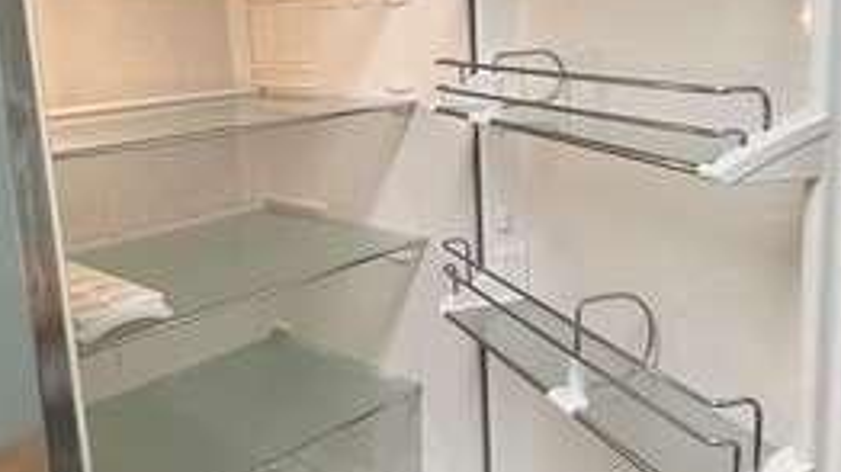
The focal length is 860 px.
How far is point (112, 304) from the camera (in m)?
0.89
